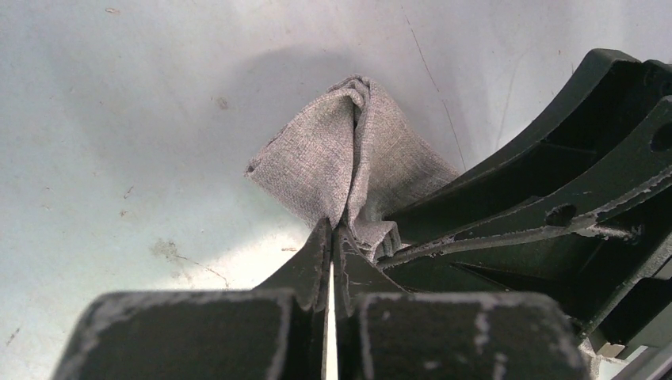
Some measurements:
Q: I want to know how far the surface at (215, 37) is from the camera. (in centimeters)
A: 15.1 centimeters.
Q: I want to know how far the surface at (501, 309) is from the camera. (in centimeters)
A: 3.3 centimeters.
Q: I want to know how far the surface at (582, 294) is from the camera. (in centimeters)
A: 12.3 centimeters.
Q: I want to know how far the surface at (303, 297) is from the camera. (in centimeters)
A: 7.2 centimeters.
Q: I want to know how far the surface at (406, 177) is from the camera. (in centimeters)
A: 16.7 centimeters.
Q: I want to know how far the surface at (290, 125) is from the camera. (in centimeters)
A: 13.4 centimeters.
